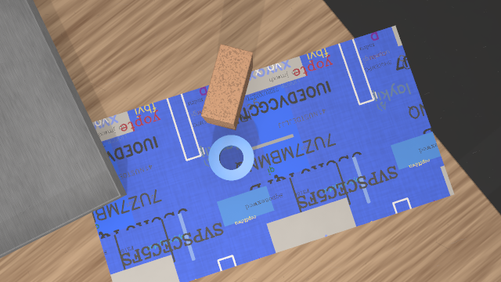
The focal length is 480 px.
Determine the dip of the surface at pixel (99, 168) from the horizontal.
about 0°
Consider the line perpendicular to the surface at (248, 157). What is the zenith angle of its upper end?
about 0°
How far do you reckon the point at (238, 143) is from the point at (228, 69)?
about 4 inches
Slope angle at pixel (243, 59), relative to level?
about 0°
